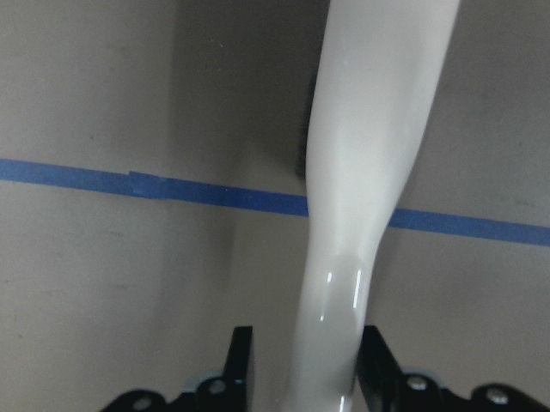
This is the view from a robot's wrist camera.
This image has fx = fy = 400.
Compute the depth of the point at x=408, y=34 in camera coordinates. Measure in inches.
4.0
How far back from the lens is the point at x=296, y=281, in inches?
7.8
Relative to the camera, is the point at x=271, y=248 nearer than the point at x=363, y=35? Yes or no?
No
The point at x=396, y=127 and the cream brush handle located at x=369, y=172: distance, in inches?
0.5
What's the depth to the cream brush handle located at x=369, y=172, in inches?
4.3
Distance, the point at x=271, y=248 to the point at x=392, y=37, in inches?
4.6
Under 3 inches from the camera, the point at x=392, y=37? Yes or no?
No
How far apart, point to point, are the point at x=239, y=384 and the point at x=408, y=34, in inches?
4.2
